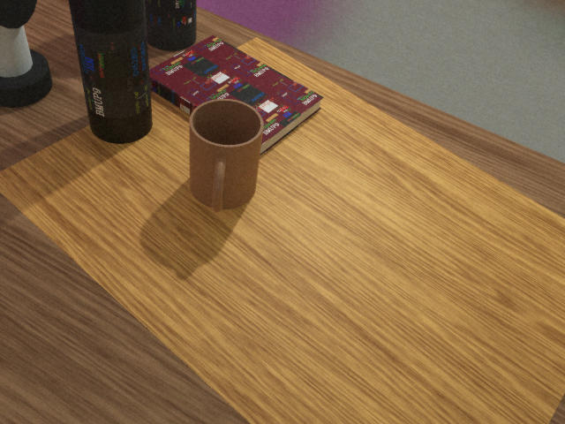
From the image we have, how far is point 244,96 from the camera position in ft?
2.47

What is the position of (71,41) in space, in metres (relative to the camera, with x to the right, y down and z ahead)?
(-0.303, -0.245, 0.821)

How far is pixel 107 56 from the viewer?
602 millimetres

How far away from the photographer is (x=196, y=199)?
2.135ft

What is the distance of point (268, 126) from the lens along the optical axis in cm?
71.8

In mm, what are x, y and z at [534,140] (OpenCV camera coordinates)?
(461, -131, 1048)

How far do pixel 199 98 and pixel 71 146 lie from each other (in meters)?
0.17

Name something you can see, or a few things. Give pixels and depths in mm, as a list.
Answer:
- book [237,80]: 773 mm
- mug [226,159]: 587 mm

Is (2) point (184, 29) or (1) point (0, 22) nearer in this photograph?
(1) point (0, 22)

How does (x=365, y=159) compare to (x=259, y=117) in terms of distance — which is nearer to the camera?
(x=259, y=117)

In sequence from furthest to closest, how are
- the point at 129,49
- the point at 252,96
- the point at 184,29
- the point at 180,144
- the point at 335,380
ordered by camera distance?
the point at 184,29, the point at 252,96, the point at 180,144, the point at 129,49, the point at 335,380

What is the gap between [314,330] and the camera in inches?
21.94

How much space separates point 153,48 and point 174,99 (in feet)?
0.44

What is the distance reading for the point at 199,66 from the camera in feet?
2.57

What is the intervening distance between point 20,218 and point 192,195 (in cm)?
18.2

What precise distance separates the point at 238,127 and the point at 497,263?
1.076 ft

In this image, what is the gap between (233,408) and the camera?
0.50m

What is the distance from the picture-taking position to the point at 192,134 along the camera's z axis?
0.59 m
